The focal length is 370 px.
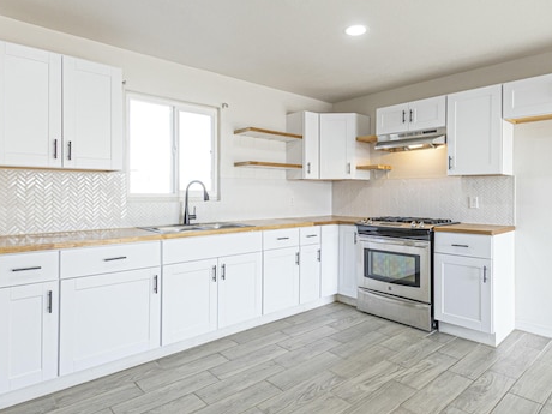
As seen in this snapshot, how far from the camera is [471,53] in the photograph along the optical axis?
121 inches

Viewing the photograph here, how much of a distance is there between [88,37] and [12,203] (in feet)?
4.45

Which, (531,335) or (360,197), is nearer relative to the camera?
(531,335)

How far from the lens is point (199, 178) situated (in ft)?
12.4

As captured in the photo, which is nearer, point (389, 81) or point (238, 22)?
point (238, 22)

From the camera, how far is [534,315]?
10.5ft

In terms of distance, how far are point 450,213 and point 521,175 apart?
0.74 m

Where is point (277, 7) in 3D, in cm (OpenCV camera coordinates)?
(1, -129, 238)

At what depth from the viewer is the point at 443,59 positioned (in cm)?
323

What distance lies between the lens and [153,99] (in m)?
3.40

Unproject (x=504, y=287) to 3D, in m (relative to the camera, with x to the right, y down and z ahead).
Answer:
(1.95, 0.68, 3.12)

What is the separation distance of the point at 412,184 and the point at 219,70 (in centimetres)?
238

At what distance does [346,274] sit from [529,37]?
106 inches

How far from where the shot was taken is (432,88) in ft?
12.6

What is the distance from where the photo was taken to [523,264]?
324 cm

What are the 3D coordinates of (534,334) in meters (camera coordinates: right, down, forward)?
(2.25, 1.10, 3.18)

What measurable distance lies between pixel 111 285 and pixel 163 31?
1849 mm

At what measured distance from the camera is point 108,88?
277cm

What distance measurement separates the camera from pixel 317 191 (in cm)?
483

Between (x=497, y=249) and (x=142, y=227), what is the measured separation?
9.75 ft

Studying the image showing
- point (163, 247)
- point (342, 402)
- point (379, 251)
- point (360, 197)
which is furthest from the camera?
point (360, 197)

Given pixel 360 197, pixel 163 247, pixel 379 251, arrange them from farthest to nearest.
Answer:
pixel 360 197 > pixel 379 251 > pixel 163 247

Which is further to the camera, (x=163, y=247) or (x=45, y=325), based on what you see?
(x=163, y=247)
